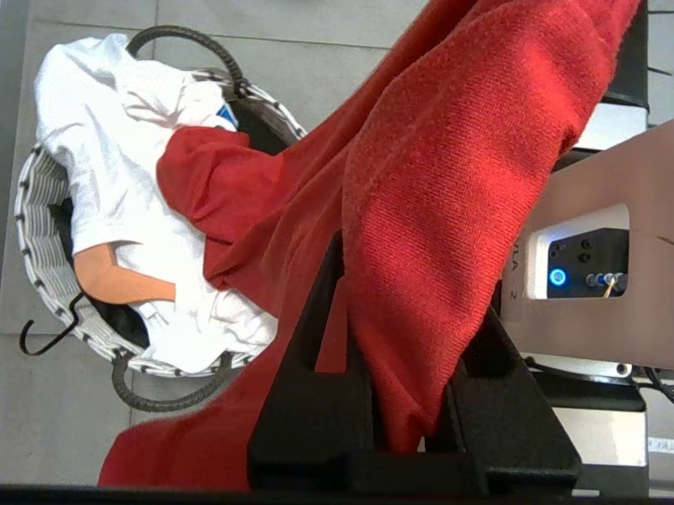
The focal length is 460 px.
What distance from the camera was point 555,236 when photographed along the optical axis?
0.425 m

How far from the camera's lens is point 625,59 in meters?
0.495

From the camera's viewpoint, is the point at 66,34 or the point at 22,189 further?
the point at 66,34

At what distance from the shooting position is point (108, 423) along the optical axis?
832 mm

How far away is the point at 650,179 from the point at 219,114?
1.511ft

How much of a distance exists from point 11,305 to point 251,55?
26.29 inches

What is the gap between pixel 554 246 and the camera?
487mm

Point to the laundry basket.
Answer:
[43,245]

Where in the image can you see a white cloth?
[109,161]

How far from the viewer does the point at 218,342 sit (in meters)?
0.558

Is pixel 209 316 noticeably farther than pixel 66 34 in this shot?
No

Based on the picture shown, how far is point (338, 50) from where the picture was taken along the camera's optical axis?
3.244ft

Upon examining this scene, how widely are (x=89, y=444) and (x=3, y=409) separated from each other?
16.0cm

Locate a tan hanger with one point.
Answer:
(109, 277)

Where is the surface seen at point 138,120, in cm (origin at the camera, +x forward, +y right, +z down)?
(54.5, -23.4, -15.6)

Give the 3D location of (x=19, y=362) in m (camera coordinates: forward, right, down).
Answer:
(0.824, -0.569, 0.198)

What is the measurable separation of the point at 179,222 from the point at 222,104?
15.5 cm

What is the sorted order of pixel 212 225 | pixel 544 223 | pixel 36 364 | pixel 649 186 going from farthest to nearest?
pixel 36 364
pixel 212 225
pixel 544 223
pixel 649 186

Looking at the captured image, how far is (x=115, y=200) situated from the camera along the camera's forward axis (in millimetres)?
555

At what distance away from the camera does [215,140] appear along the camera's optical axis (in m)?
0.539
